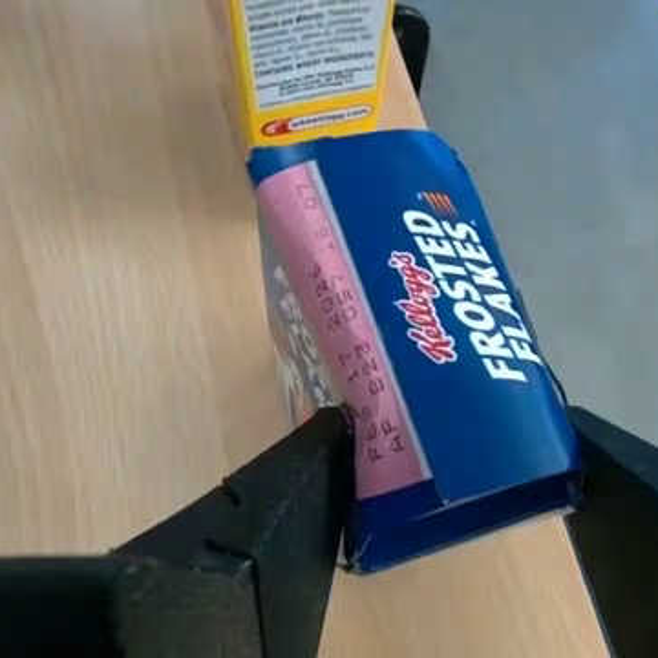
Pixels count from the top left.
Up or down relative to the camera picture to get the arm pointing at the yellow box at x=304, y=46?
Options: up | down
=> up
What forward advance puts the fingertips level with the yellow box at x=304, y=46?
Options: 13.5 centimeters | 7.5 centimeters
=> 7.5 centimeters
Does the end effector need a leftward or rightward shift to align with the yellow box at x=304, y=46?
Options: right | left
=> left
